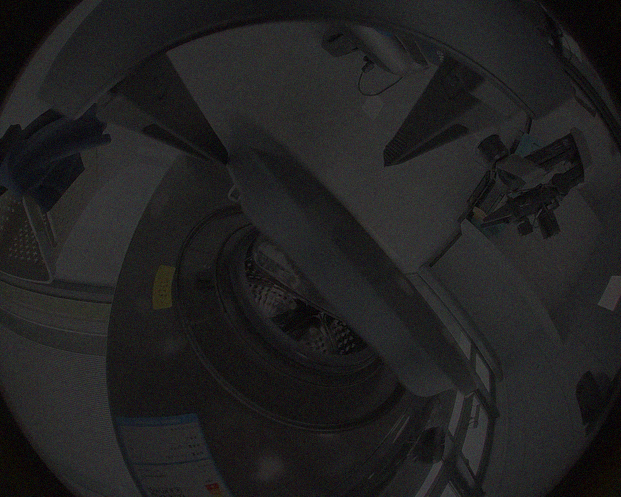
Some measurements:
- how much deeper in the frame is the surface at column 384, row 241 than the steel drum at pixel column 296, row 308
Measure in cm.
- 80.8 centimeters
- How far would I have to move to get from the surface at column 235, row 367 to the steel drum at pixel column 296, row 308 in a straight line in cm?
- 49.1 centimeters
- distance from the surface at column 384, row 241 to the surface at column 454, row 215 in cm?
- 156.2 centimeters
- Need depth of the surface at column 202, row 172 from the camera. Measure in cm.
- 36.4 centimeters
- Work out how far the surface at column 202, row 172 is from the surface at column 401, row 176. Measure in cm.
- 102.3 centimeters
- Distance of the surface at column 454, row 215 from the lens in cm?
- 192.2 centimeters
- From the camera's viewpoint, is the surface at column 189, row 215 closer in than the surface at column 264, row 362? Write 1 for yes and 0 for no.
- 0
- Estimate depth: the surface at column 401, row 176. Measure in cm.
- 90.4 centimeters
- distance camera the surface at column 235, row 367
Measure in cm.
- 12.5 centimeters
